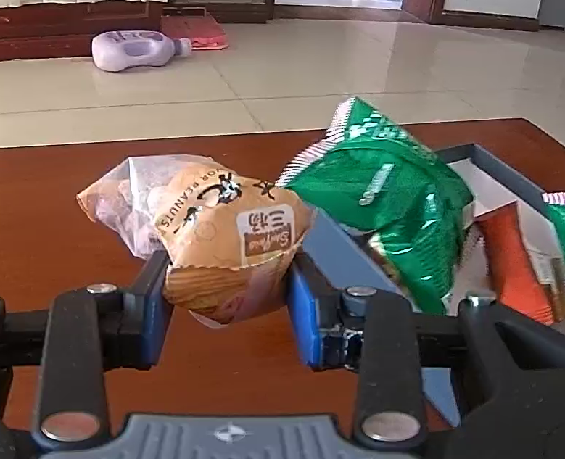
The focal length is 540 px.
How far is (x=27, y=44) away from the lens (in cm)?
156.8

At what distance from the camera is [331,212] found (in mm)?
279

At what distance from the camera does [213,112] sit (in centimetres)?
147.2

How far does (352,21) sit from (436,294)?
2.39 m

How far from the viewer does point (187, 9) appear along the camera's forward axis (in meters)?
2.02

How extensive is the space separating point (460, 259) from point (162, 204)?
0.22m

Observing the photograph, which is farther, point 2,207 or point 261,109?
point 261,109

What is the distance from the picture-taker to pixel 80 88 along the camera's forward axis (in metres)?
1.48

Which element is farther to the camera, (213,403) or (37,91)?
(37,91)

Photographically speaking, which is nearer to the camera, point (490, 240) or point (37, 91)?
point (490, 240)

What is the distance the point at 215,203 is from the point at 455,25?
295.9 cm

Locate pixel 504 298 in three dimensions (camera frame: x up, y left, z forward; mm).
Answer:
(-40, -119, 273)

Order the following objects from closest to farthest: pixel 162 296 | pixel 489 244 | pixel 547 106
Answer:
1. pixel 162 296
2. pixel 489 244
3. pixel 547 106

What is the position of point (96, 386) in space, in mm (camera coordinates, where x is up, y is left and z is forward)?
(-24, 27, 75)

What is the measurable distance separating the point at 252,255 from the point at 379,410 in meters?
0.07

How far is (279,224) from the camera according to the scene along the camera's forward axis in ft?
0.45

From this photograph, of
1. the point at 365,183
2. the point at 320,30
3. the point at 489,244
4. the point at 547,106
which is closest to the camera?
the point at 365,183

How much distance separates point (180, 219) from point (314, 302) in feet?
0.13

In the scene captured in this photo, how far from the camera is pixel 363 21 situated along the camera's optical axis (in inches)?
97.87

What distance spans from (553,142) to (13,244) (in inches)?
20.42

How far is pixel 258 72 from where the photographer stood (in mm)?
1749

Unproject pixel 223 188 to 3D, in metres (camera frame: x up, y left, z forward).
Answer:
(0.010, 0.015, 0.133)

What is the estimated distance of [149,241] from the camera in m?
0.14
